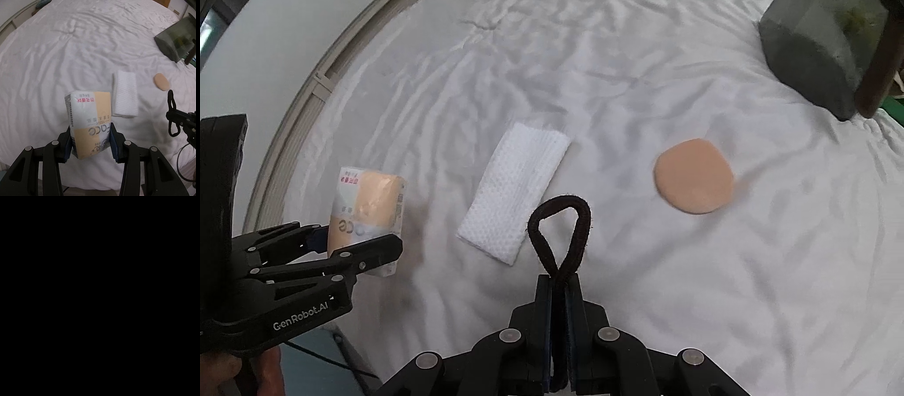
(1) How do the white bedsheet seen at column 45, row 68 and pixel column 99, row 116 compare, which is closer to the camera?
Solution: Pixel column 99, row 116
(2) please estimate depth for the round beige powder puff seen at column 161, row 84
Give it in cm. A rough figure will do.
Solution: 20 centimeters
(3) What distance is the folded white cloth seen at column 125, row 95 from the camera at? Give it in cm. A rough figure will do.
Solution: 18 centimeters
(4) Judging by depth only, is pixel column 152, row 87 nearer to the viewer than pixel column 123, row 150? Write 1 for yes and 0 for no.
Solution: 0
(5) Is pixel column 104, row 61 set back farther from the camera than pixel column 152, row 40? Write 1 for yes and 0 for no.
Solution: 0
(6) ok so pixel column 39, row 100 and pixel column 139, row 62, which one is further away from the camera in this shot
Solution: Pixel column 139, row 62
